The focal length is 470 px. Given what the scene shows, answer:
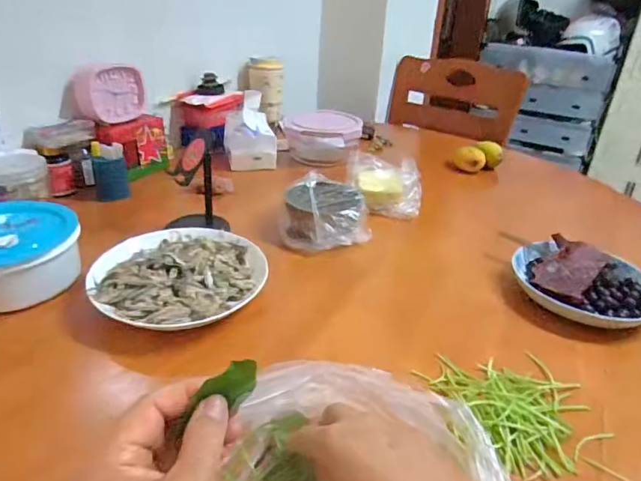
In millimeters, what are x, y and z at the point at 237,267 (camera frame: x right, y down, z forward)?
(-105, 33, 595)

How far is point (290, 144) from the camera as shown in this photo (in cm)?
104.7

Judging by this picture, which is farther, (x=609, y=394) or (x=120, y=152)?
(x=120, y=152)

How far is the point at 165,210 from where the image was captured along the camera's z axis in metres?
0.76

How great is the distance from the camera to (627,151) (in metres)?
2.41

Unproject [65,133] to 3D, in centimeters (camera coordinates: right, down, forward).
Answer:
(-43.4, -18.1, 80.0)

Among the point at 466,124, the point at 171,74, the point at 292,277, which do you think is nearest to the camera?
the point at 292,277

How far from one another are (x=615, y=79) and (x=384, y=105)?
1.47 meters

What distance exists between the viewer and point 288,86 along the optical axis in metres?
1.42

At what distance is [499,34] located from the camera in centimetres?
246.2

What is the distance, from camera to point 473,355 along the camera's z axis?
1.696 feet

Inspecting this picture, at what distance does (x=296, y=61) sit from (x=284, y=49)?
4.7cm

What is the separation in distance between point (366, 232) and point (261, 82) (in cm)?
68.0

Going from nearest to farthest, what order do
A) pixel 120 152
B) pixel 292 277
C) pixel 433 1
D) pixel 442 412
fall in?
pixel 442 412 → pixel 292 277 → pixel 120 152 → pixel 433 1

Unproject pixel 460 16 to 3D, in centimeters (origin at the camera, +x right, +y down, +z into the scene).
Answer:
(69.5, -111.0, 236.5)

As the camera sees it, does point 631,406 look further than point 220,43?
No

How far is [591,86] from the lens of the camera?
88.63 inches

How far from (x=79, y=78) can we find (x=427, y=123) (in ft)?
3.83

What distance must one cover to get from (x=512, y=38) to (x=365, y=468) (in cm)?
262.8

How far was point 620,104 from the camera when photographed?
91.89 inches

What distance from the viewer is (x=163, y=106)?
41.33 inches

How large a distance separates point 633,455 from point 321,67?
53.36 inches

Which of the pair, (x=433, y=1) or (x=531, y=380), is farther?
(x=433, y=1)
